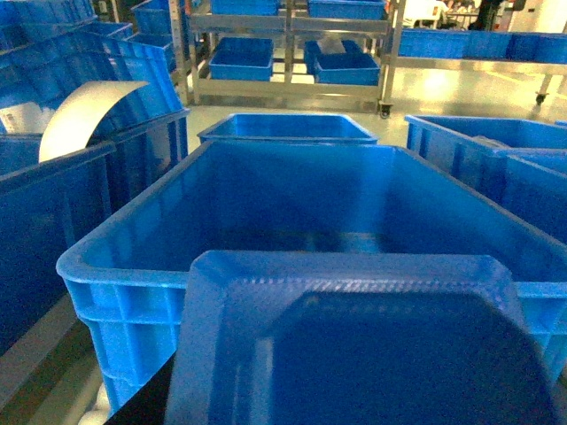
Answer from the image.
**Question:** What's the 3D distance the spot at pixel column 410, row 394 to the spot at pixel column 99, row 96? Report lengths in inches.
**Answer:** 22.9 inches.

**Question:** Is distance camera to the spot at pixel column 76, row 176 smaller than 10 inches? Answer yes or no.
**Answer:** No.

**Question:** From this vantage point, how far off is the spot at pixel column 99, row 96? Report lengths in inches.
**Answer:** 20.4 inches.

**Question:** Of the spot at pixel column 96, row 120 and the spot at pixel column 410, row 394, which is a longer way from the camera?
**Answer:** The spot at pixel column 96, row 120.

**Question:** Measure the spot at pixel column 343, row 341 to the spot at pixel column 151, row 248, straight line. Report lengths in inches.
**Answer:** 10.2 inches.

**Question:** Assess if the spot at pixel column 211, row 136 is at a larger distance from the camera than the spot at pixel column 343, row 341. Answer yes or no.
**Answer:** Yes.

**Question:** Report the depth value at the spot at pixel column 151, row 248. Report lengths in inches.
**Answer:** 11.8 inches.

